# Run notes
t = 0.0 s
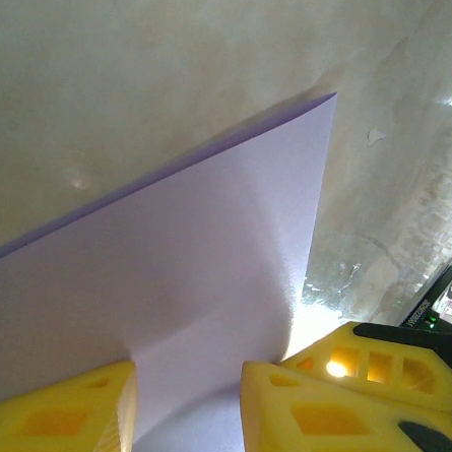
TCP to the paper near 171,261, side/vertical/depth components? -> 0.004 metres left, then 0.028 metres up, then 0.007 metres forward
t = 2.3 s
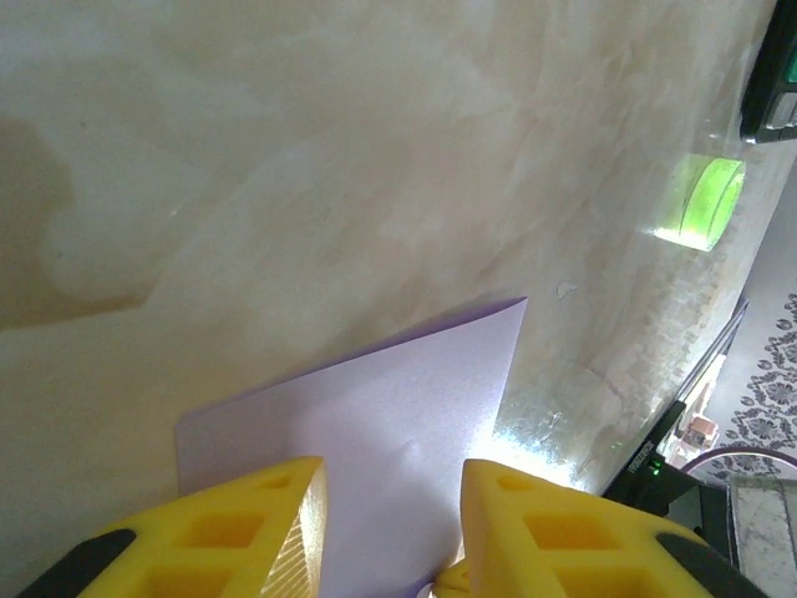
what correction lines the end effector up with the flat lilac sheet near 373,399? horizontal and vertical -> 0.005 metres left, then 0.004 metres up
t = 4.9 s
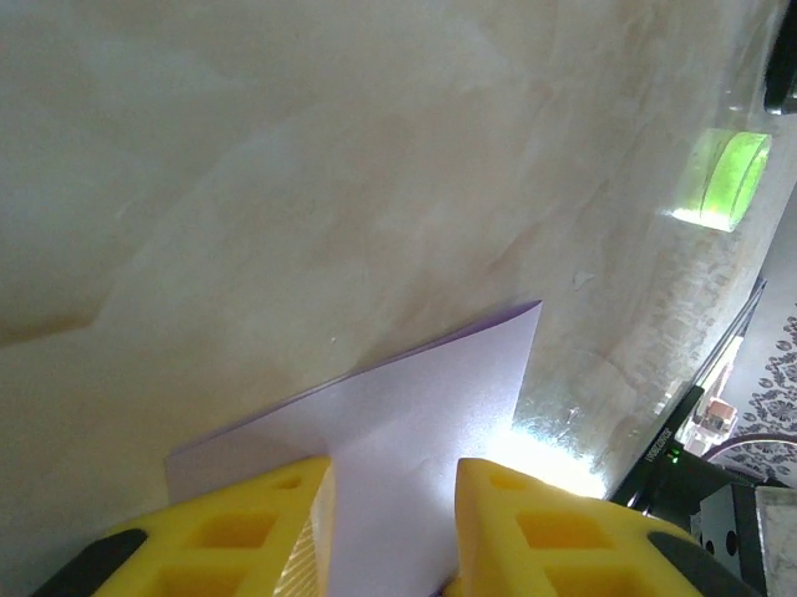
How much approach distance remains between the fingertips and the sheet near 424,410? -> 0.021 metres
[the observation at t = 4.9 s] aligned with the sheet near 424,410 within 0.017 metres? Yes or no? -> Yes
